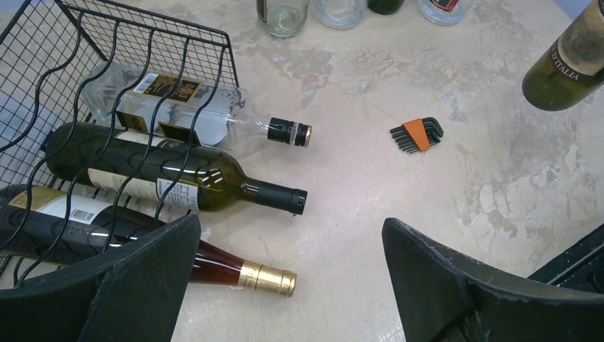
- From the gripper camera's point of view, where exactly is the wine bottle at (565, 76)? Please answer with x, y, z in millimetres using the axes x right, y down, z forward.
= 305, -112, 357
